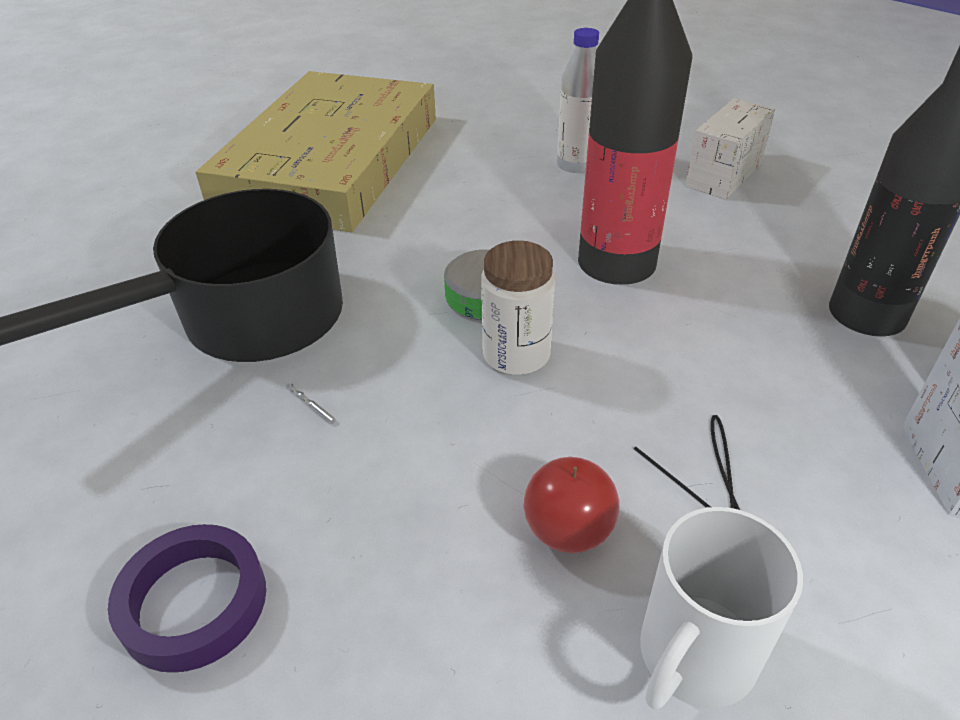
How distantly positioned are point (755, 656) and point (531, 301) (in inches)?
12.97

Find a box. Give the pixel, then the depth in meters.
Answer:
[729,148], 0.903 meters

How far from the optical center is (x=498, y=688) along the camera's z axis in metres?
0.50

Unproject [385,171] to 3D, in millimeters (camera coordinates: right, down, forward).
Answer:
(-121, -242, 970)

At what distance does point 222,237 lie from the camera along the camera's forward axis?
0.81 metres

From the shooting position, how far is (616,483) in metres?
0.62

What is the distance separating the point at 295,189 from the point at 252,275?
0.12m

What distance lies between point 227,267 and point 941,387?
2.299 feet

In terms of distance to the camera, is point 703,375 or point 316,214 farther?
point 316,214

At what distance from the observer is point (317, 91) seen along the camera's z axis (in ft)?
3.52

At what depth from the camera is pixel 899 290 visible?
71.2cm

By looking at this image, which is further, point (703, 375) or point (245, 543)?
point (703, 375)

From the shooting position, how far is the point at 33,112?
45.99 inches

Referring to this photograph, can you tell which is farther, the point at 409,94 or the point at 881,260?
the point at 409,94

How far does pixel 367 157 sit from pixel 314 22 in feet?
2.20

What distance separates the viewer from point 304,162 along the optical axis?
36.26 inches

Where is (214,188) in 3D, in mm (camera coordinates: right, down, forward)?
(-323, -209, 919)

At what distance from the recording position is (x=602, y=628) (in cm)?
53.0
